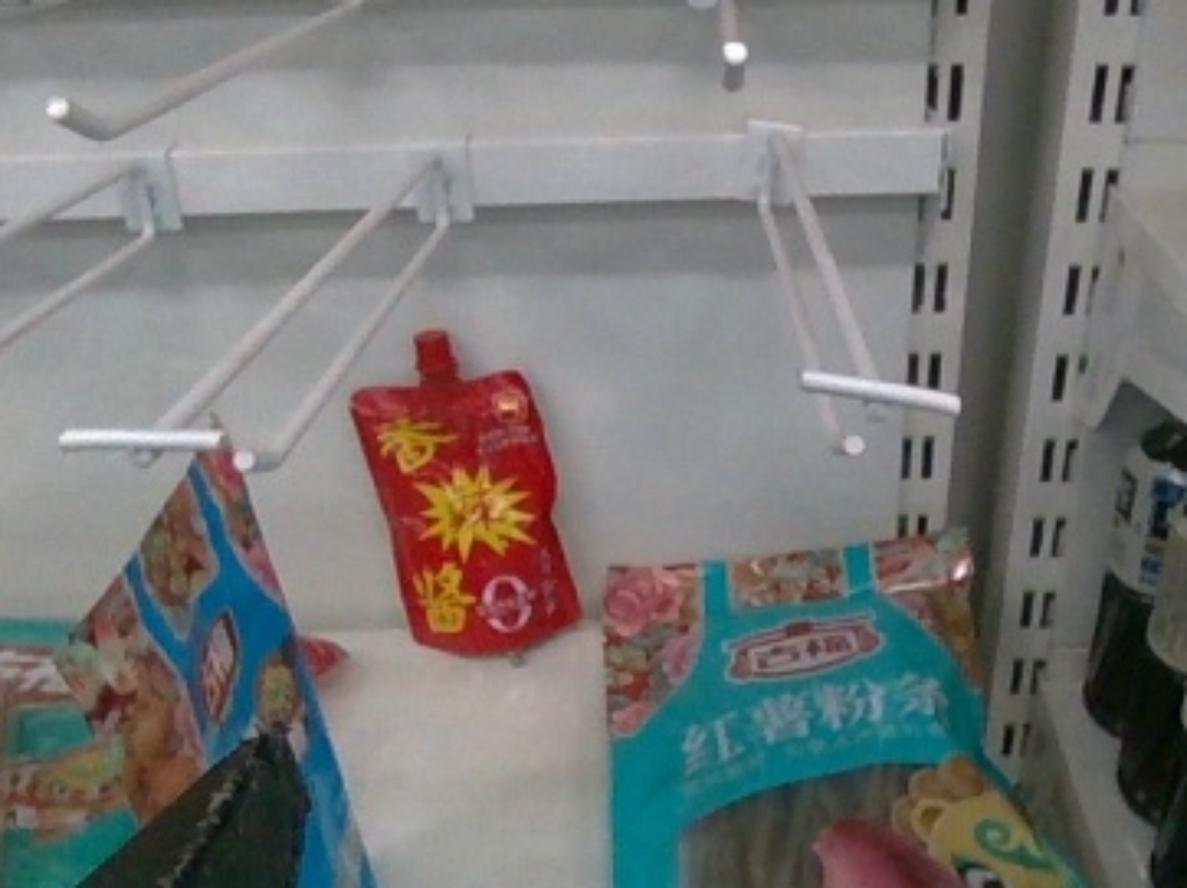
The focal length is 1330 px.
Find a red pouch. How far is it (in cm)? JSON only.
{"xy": [460, 453], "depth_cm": 68.6}
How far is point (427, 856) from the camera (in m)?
0.596
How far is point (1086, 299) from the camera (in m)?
0.677
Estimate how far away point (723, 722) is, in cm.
62.2
